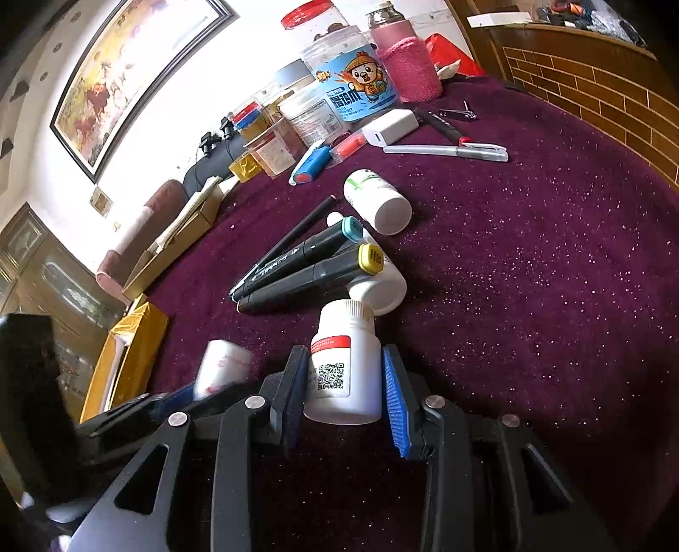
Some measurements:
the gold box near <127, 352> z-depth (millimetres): 237
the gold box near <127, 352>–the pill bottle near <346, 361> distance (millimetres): 303
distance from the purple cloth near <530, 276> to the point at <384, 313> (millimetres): 85
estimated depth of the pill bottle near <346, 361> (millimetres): 106
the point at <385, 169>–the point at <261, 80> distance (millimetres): 1586
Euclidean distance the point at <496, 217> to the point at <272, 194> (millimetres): 325
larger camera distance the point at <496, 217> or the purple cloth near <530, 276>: point at <496, 217>
